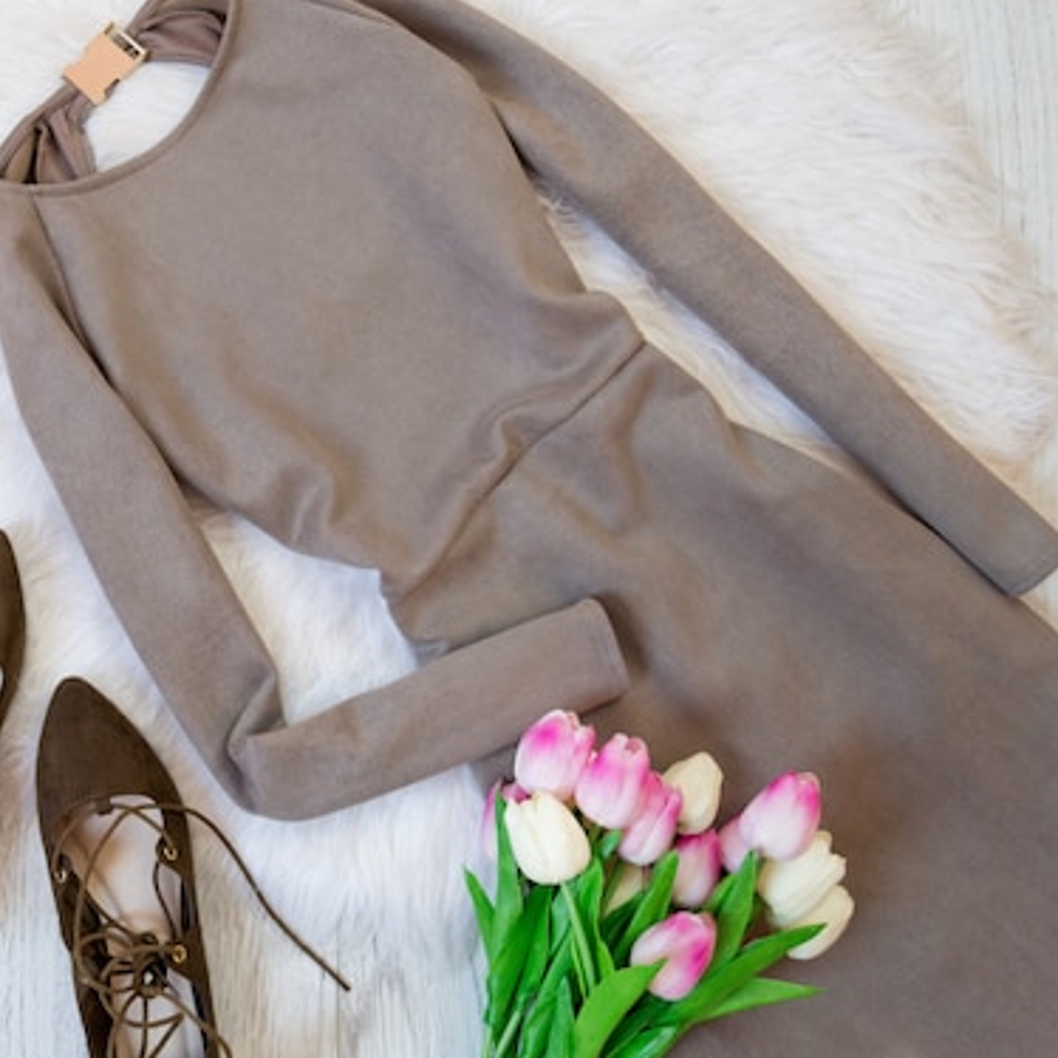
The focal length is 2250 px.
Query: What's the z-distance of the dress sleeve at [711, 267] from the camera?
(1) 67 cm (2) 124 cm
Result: 2
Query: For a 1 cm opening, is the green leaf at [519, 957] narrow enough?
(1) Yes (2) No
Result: 2
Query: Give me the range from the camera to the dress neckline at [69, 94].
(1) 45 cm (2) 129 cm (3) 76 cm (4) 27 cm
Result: 2
